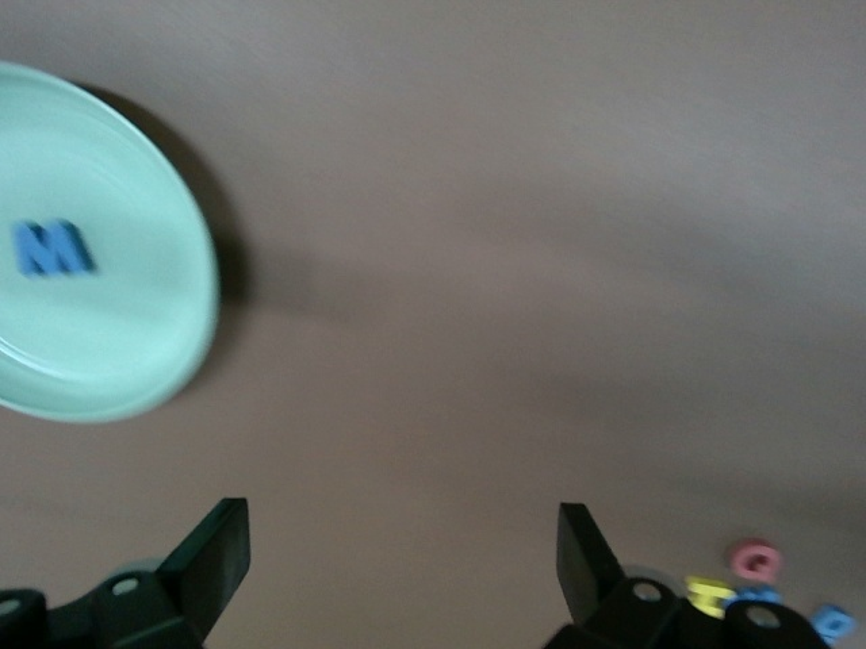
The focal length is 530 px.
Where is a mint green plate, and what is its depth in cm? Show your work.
Location: (100, 344)
Opposite edges: (108, 107), (108, 419)
Apparent span = 419 − 107 = 312 px
Actual span ≈ 18.1 cm
Depth = focal length × actual span / apparent span = 530 × 18.1 / 312 = 30.7 cm
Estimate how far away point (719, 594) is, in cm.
40.1
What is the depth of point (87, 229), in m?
0.303
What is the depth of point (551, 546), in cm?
39.4
